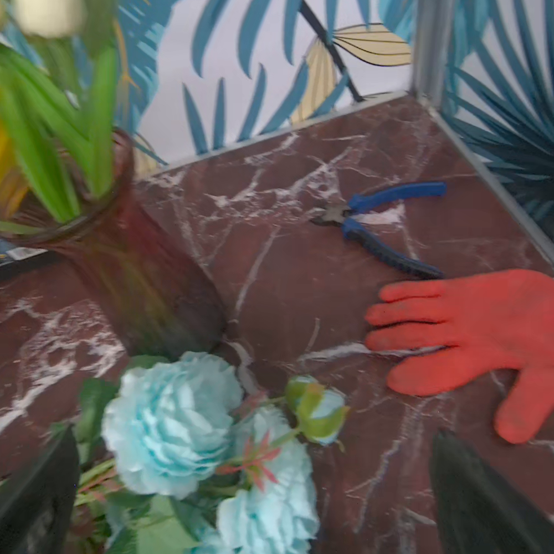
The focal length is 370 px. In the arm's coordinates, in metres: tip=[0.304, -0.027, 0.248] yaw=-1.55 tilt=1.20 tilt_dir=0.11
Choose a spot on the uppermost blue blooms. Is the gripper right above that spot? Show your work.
Uppermost blue blooms: pixel (170, 423)
Spot straight below the gripper: (309, 524)
Offset right in the image ≈ -0.068 m
Offset up in the image ≈ 0.038 m
Image right, in the arm's axes = (cos(yaw), sin(yaw)) = (cos(-1.55), sin(-1.55)) = (0.021, -1.000)
Image up, in the arm's axes = (-sin(yaw), cos(yaw)) = (1.000, 0.021)
Move = offset right × image right + offset up × image up = -0.068 × (0.021, -1.000) + 0.038 × (1.000, 0.021) = (0.037, 0.069) m
New position = tip + move = (0.304, -0.027) + (0.037, 0.069) = (0.341, 0.042) m
Length of the move = √(0.037² + 0.069²) = 0.078 m
Lined up (within 0.02 m)? 0.078 ≥ 0.02, so no
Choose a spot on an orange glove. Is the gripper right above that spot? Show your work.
Orange glove: pixel (493, 334)
Spot straight below the gripper: (309, 524)
Offset right in the image ≈ 0.162 m
Offset up in the image ≈ 0.130 m
Image right, in the arm's axes = (cos(yaw), sin(yaw)) = (cos(-1.55), sin(-1.55)) = (0.021, -1.000)
Image up, in the arm's axes = (-sin(yaw), cos(yaw)) = (1.000, 0.021)
Move = offset right × image right + offset up × image up = 0.162 × (0.021, -1.000) + 0.130 × (1.000, 0.021) = (0.133, -0.159) m
New position = tip + move = (0.304, -0.027) + (0.133, -0.159) = (0.437, -0.186) m
Length of the move = √(0.133² + (-0.159)²) = 0.207 m
Lined up (within 0.02 m)? 0.207 ≥ 0.02, so no
